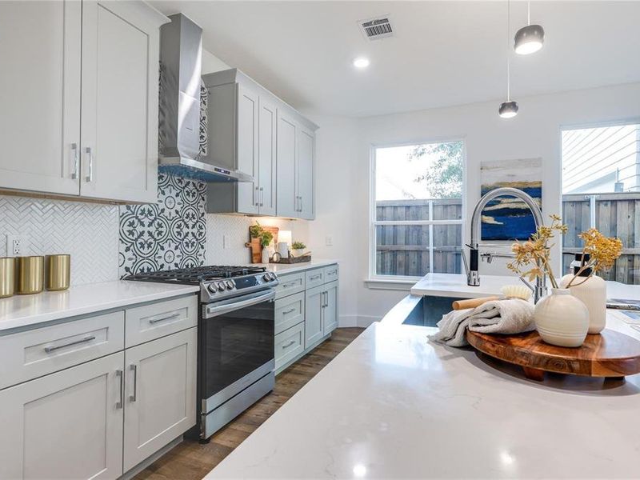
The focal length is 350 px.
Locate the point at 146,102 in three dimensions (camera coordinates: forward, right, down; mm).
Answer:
(2080, -1019, -808)

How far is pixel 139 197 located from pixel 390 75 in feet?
8.30

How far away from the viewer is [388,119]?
4.50m

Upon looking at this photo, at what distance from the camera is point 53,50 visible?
160cm

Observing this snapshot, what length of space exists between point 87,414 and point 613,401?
5.81 feet

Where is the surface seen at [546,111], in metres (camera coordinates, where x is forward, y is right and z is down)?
(3.80, 2.46, -1.39)

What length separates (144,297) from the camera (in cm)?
168

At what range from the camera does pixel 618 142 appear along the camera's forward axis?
366 centimetres

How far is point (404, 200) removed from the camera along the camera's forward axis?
4.52 meters

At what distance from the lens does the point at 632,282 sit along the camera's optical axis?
3652mm

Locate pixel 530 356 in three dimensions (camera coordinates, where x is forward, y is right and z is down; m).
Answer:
(0.75, 0.45, 0.25)

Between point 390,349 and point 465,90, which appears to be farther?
point 465,90

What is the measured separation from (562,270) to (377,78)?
9.36ft

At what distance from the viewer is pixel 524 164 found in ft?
12.8

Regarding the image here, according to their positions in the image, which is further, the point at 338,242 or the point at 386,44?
the point at 338,242

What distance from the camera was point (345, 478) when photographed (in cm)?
45

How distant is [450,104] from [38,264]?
4.14m

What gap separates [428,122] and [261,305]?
10.4 feet

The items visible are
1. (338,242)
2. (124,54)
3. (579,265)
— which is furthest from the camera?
(338,242)

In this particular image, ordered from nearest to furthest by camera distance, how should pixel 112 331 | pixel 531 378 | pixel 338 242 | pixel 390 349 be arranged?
pixel 531 378
pixel 390 349
pixel 112 331
pixel 338 242

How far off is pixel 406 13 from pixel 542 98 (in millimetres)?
2317

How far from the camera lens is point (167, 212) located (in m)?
2.58

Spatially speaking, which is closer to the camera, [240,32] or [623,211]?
[240,32]
